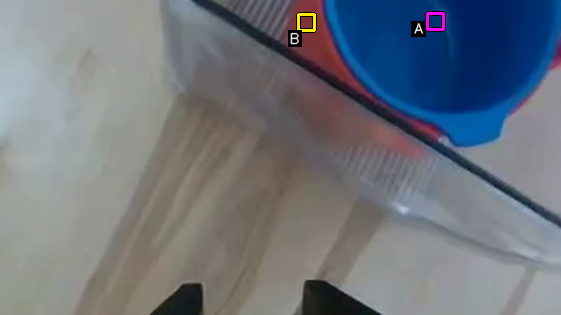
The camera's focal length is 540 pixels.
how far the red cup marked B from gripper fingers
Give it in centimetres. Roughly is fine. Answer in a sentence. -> Measured at the fingertips, my distance to the red cup marked B is 12 cm.
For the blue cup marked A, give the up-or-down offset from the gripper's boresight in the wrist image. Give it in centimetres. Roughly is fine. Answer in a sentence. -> To line the gripper up with the blue cup marked A in its own frame, it must move 5 cm up.
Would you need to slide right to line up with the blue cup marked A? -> Yes.
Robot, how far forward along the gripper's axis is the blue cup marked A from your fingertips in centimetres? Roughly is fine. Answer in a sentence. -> Ignoring sideways offset, the blue cup marked A is ahead of the fingertips along the tool axis by 13 cm.
